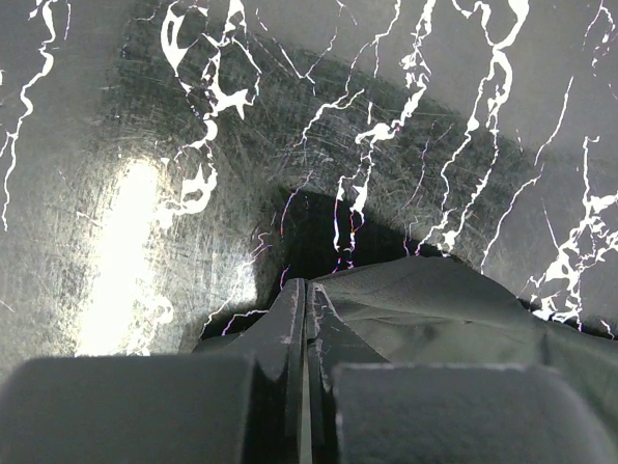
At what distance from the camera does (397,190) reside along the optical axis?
23.9cm

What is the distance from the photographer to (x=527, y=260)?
10.52 inches

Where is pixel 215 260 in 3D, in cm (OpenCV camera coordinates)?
(-5.3, 1.6, 23.1)

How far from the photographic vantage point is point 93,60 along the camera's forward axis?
19.5cm

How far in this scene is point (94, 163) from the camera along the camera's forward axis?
0.679ft

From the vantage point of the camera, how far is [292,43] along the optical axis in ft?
0.684

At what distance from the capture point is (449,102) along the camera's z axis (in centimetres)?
23.0

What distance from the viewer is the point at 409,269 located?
25.5 cm

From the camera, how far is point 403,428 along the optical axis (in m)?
0.040

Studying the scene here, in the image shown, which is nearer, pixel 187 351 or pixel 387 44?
pixel 387 44

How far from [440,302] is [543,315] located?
8.0cm

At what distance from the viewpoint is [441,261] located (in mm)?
259

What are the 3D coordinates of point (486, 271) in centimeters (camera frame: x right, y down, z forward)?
(11.8, 2.6, 26.5)

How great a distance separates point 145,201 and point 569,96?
25.5cm

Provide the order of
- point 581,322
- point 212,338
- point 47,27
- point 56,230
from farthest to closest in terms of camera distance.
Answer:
1. point 581,322
2. point 212,338
3. point 56,230
4. point 47,27

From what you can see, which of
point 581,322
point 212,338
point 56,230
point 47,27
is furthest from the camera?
point 581,322

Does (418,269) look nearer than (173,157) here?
No

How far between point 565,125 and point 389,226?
0.126m

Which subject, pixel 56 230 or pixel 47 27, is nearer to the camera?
pixel 47 27

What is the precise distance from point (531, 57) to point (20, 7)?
0.263 meters

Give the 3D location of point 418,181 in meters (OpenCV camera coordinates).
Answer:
(0.065, -0.030, 0.239)

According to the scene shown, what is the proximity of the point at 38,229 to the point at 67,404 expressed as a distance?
218 millimetres

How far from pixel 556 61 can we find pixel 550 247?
11.6 centimetres
